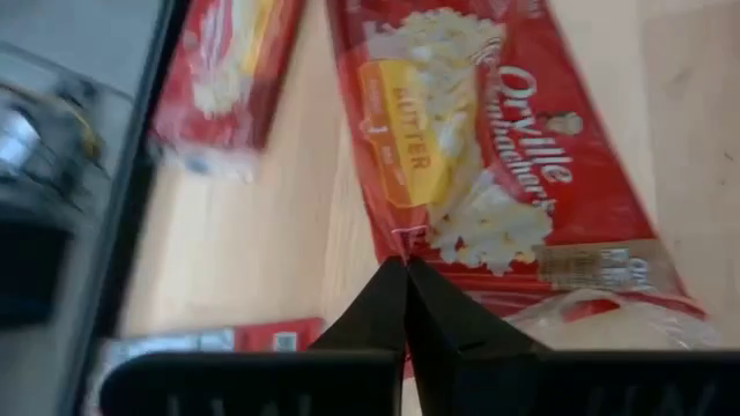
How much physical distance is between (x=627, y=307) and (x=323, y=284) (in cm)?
12.6

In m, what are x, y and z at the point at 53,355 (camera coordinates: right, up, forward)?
(-0.217, -0.097, 0.252)

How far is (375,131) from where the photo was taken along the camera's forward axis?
0.423 feet

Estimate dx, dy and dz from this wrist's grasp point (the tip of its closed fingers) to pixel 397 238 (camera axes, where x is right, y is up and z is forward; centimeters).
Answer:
(-0.3, 1.1, 0.4)

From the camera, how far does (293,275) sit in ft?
0.642

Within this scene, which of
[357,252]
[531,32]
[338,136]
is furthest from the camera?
[338,136]

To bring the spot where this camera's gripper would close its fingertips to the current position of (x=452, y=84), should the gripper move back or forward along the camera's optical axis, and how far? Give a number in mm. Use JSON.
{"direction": "forward", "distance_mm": 28}

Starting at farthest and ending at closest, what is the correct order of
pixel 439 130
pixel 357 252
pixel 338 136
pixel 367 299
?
pixel 338 136
pixel 357 252
pixel 439 130
pixel 367 299

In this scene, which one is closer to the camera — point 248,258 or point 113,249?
point 248,258

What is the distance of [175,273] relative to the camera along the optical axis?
23.8 cm

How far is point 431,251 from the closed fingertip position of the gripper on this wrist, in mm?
14

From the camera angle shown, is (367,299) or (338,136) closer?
(367,299)

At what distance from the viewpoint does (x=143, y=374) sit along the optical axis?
3.6 centimetres

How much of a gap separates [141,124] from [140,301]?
0.413 feet

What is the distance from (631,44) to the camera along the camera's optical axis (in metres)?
0.147

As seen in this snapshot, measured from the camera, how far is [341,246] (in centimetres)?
18.6

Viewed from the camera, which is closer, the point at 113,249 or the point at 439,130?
the point at 439,130

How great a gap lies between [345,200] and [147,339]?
0.151 metres

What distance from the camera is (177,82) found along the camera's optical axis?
263mm

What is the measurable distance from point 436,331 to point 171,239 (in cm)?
23.0

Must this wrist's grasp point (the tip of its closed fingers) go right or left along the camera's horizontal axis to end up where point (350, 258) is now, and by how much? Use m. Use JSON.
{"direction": "left", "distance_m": 0.021}

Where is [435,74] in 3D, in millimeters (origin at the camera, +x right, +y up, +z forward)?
(23, 51, 138)

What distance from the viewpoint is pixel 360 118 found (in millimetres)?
131

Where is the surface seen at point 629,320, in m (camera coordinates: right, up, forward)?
(0.087, -0.037, 0.126)

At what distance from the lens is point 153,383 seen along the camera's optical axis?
0.119ft

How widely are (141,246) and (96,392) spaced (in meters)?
0.093
